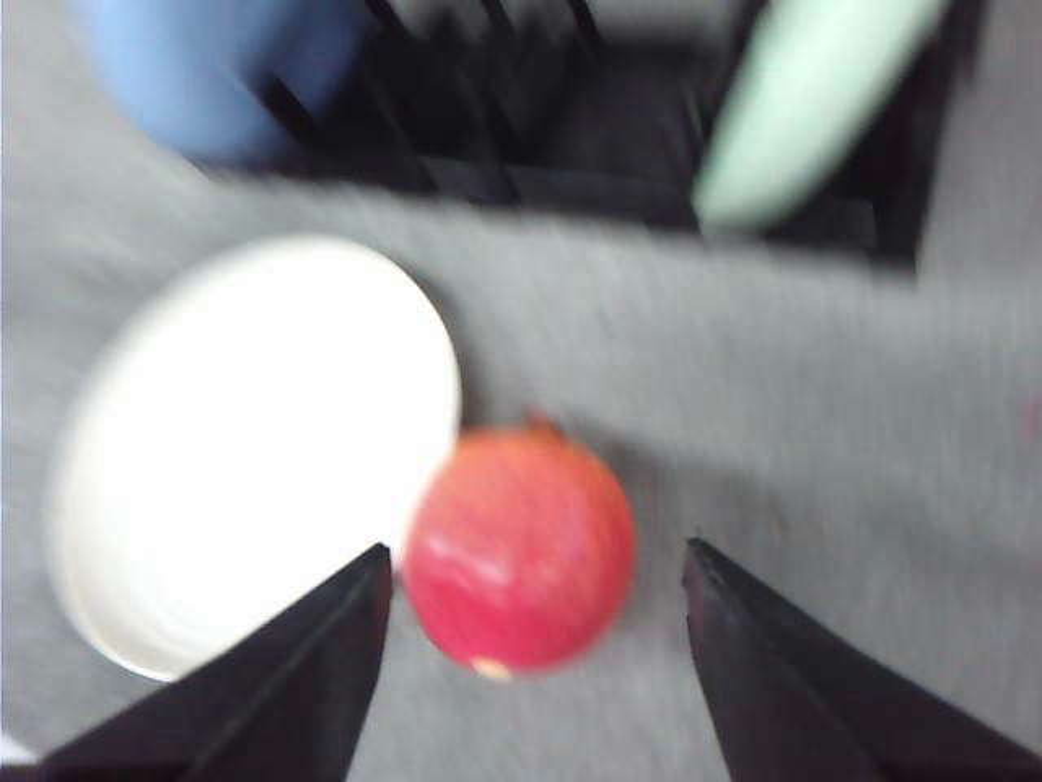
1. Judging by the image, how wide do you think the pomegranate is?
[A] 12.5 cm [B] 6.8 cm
B
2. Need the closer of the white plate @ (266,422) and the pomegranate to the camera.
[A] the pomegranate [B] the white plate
A
